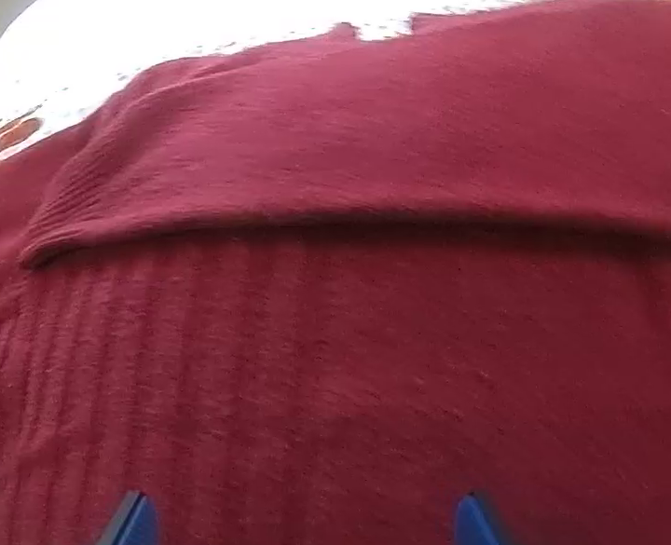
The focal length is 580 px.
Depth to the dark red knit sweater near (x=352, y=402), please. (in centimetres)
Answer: Looks like 19.8 centimetres.
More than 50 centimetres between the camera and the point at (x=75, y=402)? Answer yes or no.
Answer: No.
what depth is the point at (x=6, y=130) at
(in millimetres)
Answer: The point at (x=6, y=130) sits about 418 millimetres away.
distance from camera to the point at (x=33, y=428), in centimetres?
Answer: It's about 24.2 centimetres away.
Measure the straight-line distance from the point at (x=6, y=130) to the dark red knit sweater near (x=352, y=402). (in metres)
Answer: The distance is about 0.399 metres.
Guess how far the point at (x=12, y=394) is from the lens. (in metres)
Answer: 0.264 metres, roughly.
